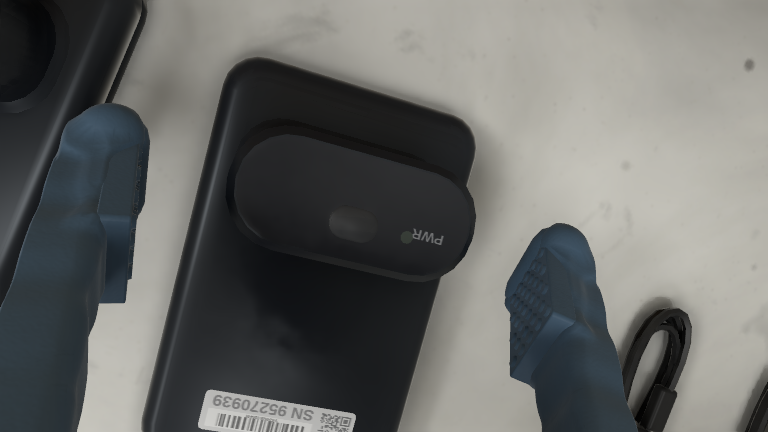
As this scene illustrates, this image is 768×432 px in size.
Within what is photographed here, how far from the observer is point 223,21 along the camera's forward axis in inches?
6.79

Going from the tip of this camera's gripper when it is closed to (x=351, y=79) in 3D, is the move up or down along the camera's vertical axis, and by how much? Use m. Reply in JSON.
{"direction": "up", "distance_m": 0.049}

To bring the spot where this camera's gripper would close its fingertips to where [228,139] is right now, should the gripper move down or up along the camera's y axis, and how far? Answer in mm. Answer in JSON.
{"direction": "up", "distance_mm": 23}

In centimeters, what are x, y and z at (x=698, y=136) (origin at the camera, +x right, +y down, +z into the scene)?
(13.3, -3.4, 21.2)

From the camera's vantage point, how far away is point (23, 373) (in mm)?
62

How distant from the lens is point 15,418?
57 millimetres

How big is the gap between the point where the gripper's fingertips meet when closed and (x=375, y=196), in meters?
0.017

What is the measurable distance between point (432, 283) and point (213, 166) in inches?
3.29

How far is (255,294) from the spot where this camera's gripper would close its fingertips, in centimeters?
5.2

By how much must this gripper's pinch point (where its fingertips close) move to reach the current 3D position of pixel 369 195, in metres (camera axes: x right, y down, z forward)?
(0.006, -0.004, -0.016)

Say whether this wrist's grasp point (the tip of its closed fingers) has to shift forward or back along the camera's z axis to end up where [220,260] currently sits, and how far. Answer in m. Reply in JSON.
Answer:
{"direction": "forward", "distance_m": 0.027}

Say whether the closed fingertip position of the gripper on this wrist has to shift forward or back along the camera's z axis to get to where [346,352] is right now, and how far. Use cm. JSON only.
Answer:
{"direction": "forward", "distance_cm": 3.8}

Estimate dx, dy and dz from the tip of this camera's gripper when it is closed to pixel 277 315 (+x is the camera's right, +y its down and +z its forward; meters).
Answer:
(-0.026, 0.034, 0.032)

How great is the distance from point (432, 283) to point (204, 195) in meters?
0.082

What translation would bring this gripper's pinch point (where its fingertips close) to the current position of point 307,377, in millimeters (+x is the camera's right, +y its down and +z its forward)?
(-17, 57, 37)

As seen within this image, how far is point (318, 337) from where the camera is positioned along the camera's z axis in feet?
0.562

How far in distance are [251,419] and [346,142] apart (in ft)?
0.351

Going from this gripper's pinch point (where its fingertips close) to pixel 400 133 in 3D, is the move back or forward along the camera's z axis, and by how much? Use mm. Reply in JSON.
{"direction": "forward", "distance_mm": 33}

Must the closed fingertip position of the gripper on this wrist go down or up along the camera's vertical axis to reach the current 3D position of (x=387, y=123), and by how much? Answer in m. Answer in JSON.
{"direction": "up", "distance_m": 0.030}

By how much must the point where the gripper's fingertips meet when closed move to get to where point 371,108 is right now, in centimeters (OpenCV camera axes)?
(0.6, -3.5, 3.0)
